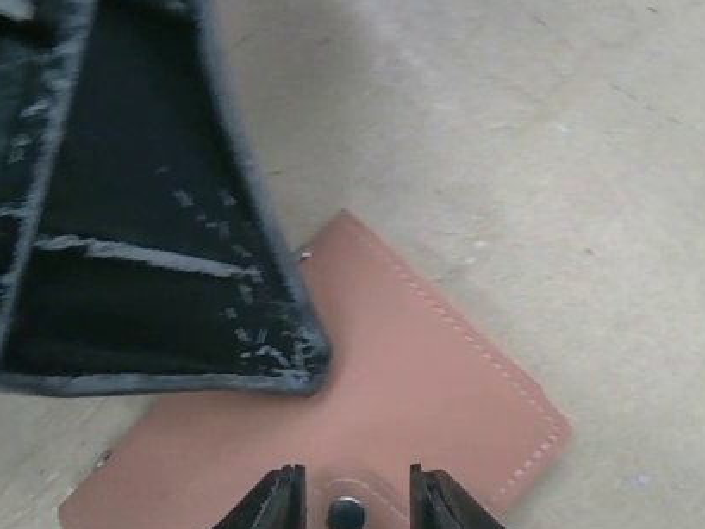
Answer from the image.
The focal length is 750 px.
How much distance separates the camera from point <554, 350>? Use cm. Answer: Approximately 19.4 centimeters
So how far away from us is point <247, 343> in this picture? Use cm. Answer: Approximately 15.3 centimeters
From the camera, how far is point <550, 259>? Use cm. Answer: Approximately 19.8 centimeters
